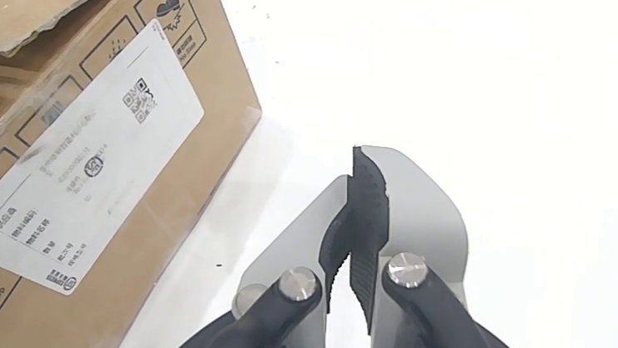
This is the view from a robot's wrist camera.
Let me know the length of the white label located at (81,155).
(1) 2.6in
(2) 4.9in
2
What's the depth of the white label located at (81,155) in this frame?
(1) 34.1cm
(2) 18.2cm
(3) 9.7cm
2
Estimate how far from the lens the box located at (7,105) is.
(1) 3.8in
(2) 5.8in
2
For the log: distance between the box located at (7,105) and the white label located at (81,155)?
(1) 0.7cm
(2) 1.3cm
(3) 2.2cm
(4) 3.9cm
4
